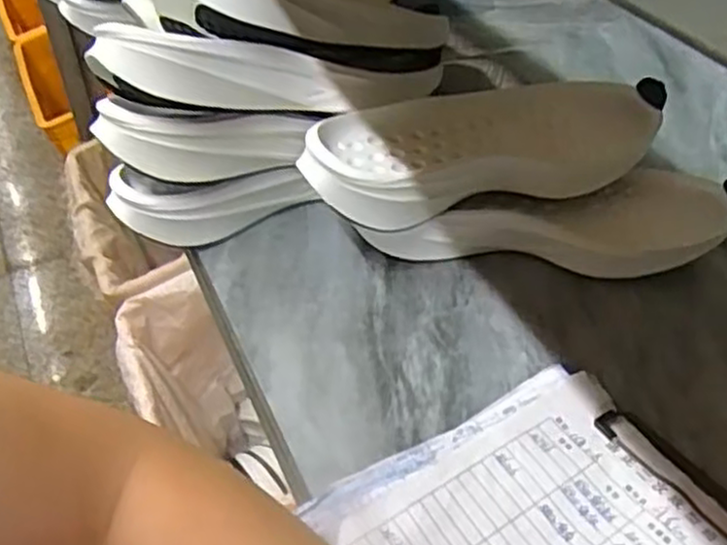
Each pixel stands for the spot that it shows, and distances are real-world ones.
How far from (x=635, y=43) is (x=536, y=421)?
63.5 centimetres

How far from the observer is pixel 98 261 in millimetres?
1242

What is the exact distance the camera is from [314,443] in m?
0.46

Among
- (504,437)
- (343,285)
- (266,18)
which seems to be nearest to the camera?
(504,437)

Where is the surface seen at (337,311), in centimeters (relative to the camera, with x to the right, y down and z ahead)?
(-1.9, 2.9, 55.1)

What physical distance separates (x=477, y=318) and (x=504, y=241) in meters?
0.07

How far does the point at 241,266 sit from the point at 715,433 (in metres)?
0.35

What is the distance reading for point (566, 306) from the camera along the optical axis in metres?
0.56

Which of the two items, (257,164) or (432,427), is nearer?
(432,427)

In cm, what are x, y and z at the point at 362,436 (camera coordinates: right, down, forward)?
(-0.1, 10.4, 47.0)

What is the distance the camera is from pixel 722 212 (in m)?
0.55

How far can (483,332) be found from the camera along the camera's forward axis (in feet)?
1.76

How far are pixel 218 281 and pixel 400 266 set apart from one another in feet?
0.47

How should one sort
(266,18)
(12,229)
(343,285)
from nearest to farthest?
(266,18), (343,285), (12,229)

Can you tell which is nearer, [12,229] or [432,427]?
[432,427]

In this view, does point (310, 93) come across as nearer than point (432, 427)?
No

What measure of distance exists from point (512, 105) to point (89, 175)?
1.13 m

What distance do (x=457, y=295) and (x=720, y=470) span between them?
0.21m

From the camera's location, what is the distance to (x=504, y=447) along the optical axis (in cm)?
44.6

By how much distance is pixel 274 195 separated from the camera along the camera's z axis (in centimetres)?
60.5

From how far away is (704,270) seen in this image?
1.842 ft

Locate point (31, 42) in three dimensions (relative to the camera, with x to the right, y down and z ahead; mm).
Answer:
(-885, -614, 1957)

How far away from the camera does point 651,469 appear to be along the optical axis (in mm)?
443
